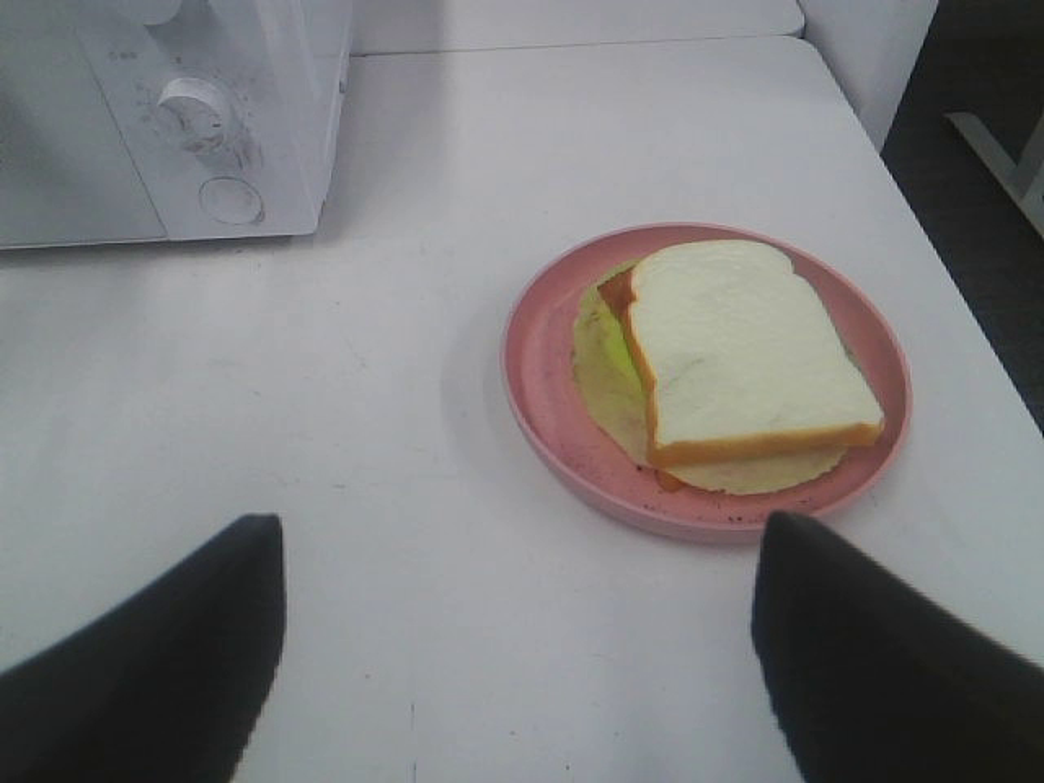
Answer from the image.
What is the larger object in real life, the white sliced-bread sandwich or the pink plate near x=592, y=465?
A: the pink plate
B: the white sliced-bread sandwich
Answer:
A
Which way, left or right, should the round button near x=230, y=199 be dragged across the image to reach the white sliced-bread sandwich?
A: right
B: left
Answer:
A
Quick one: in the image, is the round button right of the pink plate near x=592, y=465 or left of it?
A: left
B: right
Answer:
A
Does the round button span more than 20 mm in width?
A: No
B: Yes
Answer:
B
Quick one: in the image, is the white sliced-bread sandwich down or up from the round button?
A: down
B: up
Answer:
A
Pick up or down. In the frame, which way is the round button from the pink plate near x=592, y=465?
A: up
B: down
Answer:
A
